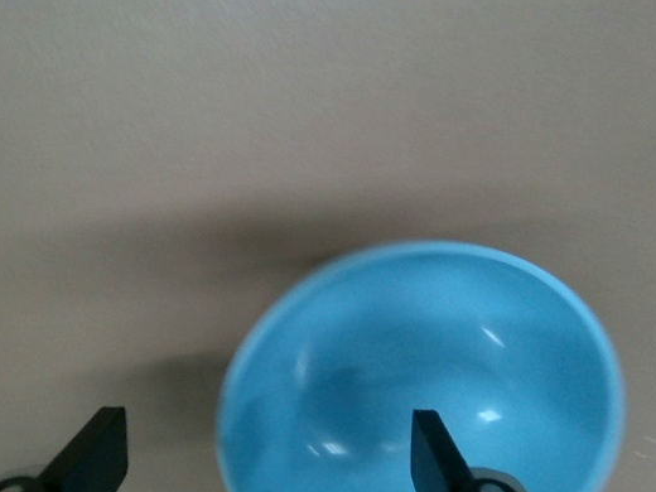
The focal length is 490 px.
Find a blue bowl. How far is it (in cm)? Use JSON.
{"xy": [462, 331], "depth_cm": 19.5}
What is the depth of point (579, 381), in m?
0.171
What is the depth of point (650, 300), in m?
0.211
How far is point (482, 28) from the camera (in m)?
0.182
